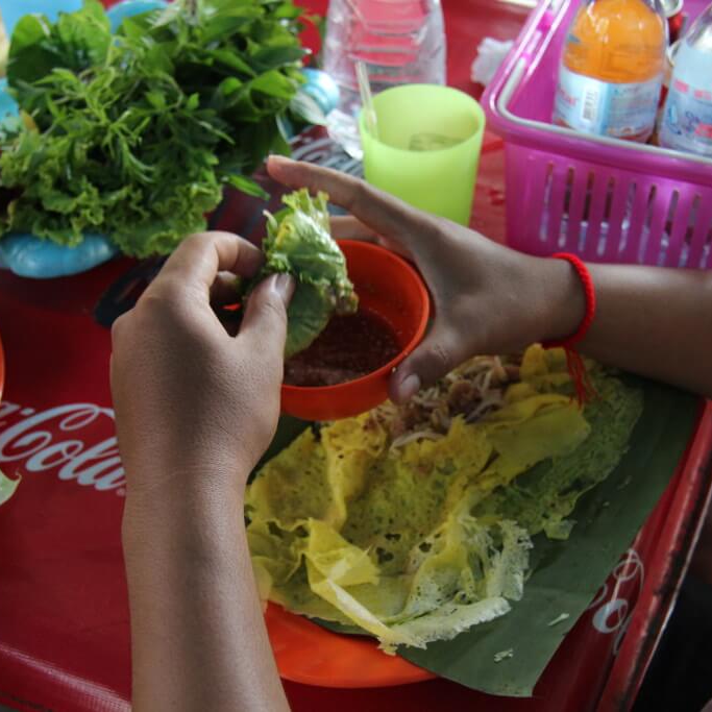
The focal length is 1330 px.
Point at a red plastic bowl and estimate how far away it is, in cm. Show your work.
Pixel: (383, 302)
Endpoints: (327, 419), (403, 260)
Size in pixels = sqrt((403 - 327)^2 + (419 - 260)^2) = 176 px
Real size ≈ 10.8 cm
Depth = focal length * real size / size in pixels = 1330 * 10.8 / 176 = 81.6 cm
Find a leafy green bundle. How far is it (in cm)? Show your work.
Pixel: (309, 267)
Endpoints: (298, 190), (317, 336)
Size in pixels = sqrt((317 - 298)^2 + (336 - 190)^2) = 147 px
Real size ≈ 8.5 cm
Depth = focal length * real size / size in pixels = 1330 * 8.5 / 147 = 76.9 cm
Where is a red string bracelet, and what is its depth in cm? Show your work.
Pixel: (580, 330)
Endpoints: (575, 255), (578, 402)
Size in pixels = sqrt((578 - 575)^2 + (402 - 255)^2) = 147 px
Real size ≈ 9.4 cm
Depth = focal length * real size / size in pixels = 1330 * 9.4 / 147 = 85.0 cm
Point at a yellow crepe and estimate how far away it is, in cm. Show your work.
Pixel: (419, 513)
Endpoints: (259, 583), (640, 407)
Size in pixels = sqrt((640 - 259)^2 + (583 - 407)^2) = 420 px
Real size ≈ 24.9 cm
Depth = focal length * real size / size in pixels = 1330 * 24.9 / 420 = 78.8 cm
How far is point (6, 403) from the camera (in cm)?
89.9
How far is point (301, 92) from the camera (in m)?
1.003
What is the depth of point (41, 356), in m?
0.930
